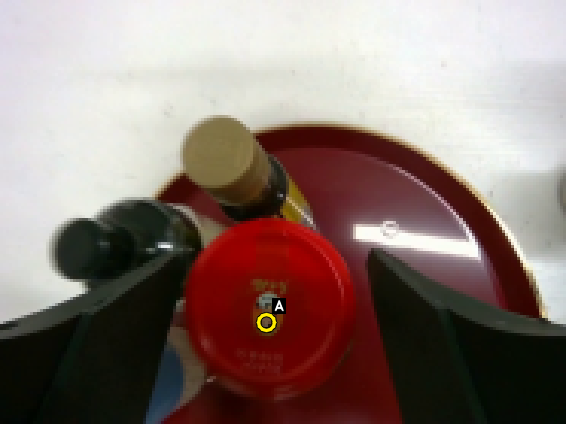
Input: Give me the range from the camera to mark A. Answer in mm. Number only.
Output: 127
